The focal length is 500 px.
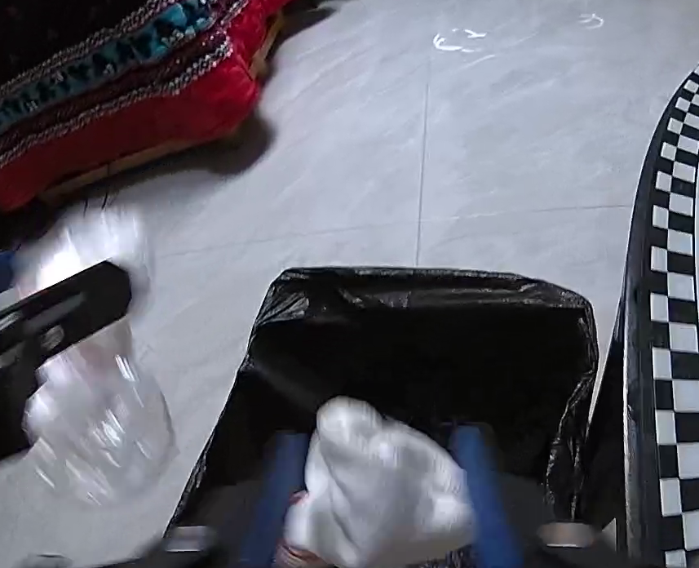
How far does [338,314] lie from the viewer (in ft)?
1.614

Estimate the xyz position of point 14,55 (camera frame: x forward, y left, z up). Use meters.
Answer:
(0.865, 0.764, 0.529)

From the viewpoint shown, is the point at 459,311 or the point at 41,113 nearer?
the point at 459,311

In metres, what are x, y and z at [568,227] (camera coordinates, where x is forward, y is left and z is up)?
(0.706, -0.328, 0.090)

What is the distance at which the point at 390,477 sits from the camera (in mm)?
102

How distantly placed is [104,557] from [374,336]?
0.547m

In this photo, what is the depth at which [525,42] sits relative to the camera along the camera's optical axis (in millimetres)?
1066

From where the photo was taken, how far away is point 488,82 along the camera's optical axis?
99.2 centimetres

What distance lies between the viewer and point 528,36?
1080mm

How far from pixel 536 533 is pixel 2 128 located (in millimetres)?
1400

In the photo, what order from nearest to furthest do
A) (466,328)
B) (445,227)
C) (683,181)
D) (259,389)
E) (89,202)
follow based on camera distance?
(683,181) < (466,328) < (259,389) < (445,227) < (89,202)

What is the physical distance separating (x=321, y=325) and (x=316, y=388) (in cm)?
6.5

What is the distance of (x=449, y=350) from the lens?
43.9 cm

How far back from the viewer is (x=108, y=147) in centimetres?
108.6

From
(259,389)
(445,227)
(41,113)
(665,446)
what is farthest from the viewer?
(41,113)

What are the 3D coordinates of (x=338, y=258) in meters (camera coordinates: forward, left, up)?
(0.810, 0.017, 0.041)

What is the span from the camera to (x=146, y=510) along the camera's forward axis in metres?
0.639

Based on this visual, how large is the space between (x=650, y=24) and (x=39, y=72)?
1481 millimetres

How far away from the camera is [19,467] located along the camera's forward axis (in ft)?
2.521

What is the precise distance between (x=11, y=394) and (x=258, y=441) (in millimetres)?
407

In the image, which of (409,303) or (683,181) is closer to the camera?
(683,181)

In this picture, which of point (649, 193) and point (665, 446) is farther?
point (649, 193)

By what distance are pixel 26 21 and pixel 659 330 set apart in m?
1.194
